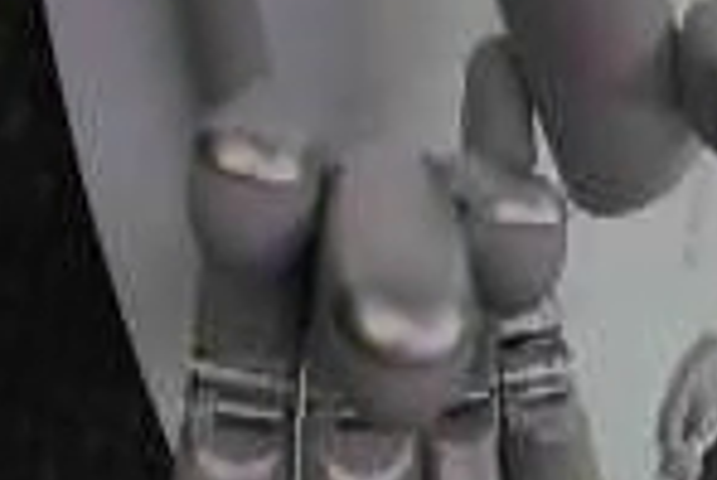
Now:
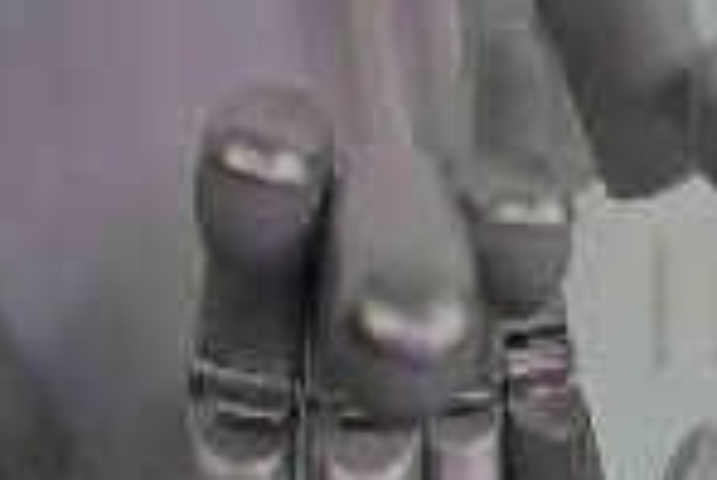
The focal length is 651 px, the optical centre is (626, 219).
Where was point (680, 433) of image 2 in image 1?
[686, 342]
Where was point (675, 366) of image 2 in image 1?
[699, 268]
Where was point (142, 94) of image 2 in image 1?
out of view
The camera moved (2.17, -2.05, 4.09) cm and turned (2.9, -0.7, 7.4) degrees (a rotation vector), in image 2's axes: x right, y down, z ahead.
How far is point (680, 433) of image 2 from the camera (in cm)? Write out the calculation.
In image 1: (686, 342)
Lens distortion: too large to triangulate
Estimated depth ≈ 30.2 cm
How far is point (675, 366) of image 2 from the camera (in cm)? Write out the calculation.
In image 1: (699, 268)
Lens distortion: too large to triangulate
Estimated depth ≈ 27.9 cm
